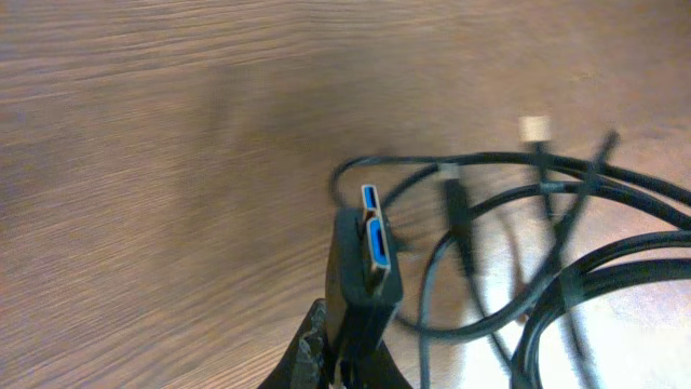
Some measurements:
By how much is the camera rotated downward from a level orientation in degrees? about 66 degrees
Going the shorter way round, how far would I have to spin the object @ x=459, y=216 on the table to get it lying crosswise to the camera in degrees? about 81 degrees
